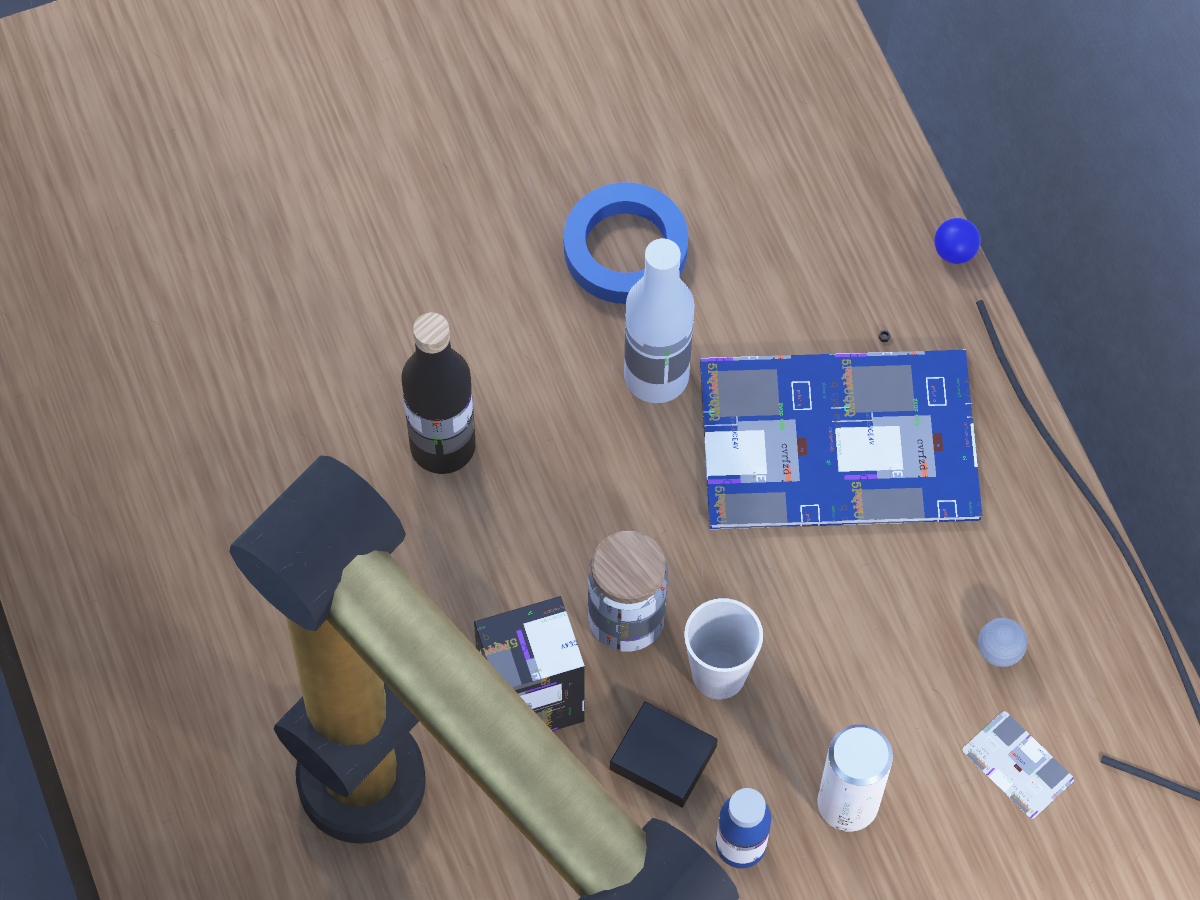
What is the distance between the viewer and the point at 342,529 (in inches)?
80.70

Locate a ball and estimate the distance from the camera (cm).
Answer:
(1002, 642), 259.7 cm

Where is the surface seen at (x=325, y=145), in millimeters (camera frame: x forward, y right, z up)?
(2848, -261, 290)

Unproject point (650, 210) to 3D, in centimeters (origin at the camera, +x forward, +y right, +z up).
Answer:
(279.8, 4.7, 22.4)

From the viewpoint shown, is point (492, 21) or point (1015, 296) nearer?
point (492, 21)

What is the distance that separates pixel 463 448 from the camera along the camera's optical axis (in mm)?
2675

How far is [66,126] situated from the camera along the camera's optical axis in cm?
285.5

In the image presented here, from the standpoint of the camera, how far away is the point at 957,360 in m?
2.745

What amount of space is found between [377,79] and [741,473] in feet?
1.775

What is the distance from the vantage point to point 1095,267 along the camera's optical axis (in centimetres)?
321.0

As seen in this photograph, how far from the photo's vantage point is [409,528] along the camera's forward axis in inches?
105.64

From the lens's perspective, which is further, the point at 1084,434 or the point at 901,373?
the point at 1084,434

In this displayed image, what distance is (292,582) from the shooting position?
2.034 metres

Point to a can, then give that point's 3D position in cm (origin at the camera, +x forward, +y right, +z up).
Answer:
[854,777], at (244.7, 20.8, -26.8)

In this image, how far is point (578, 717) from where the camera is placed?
259.2 cm

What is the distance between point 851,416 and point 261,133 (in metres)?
0.629

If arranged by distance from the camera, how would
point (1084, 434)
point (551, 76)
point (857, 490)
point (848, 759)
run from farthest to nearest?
1. point (1084, 434)
2. point (551, 76)
3. point (857, 490)
4. point (848, 759)

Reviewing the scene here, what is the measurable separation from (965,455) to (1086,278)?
610 mm

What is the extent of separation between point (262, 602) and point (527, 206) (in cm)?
46.4
